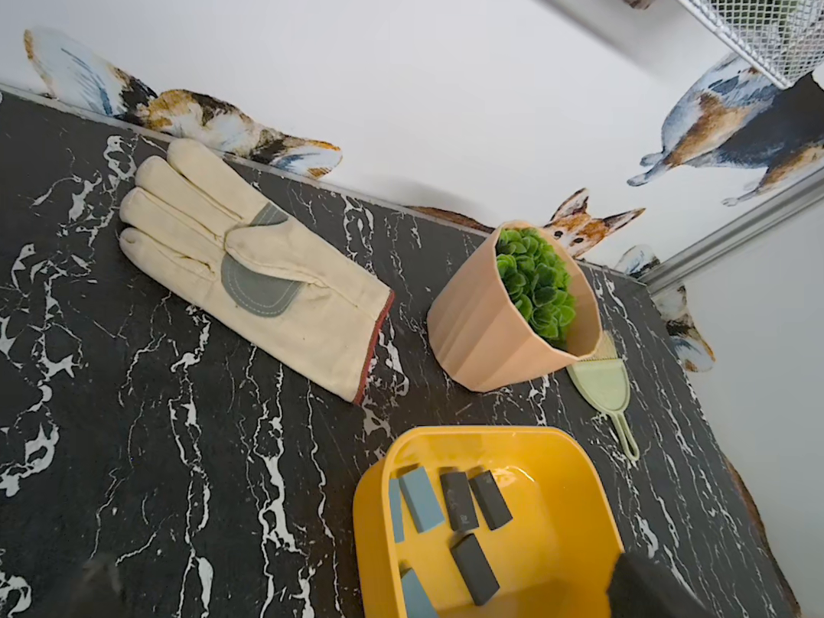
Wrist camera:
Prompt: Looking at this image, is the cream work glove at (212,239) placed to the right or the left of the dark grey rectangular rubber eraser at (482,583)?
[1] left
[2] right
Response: [1] left

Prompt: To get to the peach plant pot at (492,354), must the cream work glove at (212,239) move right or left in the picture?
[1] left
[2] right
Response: [2] right

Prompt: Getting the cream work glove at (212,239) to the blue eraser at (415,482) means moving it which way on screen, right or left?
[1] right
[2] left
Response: [1] right

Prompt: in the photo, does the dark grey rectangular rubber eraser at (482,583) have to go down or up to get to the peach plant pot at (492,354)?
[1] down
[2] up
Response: [2] up

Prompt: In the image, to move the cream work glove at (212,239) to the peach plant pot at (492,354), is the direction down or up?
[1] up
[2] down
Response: [2] down

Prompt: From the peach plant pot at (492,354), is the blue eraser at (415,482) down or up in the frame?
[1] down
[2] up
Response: [1] down

